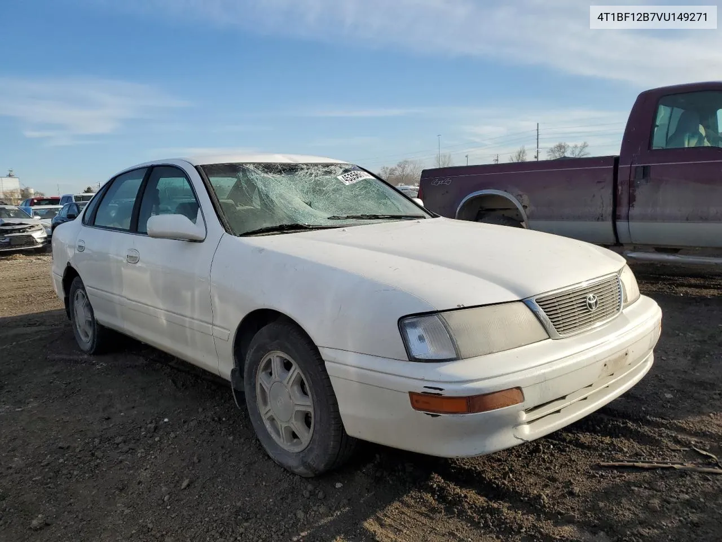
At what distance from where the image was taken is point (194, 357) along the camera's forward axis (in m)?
3.42

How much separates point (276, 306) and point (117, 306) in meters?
2.06

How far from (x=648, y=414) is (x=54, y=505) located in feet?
10.3

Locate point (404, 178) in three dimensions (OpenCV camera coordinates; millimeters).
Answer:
(5816, -12429, 76188)

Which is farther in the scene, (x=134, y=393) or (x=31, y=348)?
(x=31, y=348)

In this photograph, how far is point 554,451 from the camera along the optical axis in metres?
2.88

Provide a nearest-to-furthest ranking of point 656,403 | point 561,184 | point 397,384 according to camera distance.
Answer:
1. point 397,384
2. point 656,403
3. point 561,184

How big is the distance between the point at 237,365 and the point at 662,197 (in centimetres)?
472

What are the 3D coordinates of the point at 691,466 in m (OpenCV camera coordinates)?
(1.55, 0.92, 2.66)

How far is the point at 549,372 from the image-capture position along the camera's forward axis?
7.42 ft

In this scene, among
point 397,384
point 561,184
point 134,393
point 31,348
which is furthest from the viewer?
point 561,184

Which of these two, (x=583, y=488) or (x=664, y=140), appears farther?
(x=664, y=140)

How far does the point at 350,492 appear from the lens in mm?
2619

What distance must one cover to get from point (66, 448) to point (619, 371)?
117 inches

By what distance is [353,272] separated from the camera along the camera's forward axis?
2480 millimetres

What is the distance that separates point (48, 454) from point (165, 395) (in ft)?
2.89

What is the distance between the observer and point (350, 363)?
2348 mm

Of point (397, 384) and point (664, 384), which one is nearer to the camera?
point (397, 384)

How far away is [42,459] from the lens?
3.09m

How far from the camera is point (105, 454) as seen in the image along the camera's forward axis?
10.2 ft

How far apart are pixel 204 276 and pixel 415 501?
5.37 ft

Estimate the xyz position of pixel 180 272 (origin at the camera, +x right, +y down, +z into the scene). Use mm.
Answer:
(-1077, 8, 3377)

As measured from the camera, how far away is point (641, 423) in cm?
313
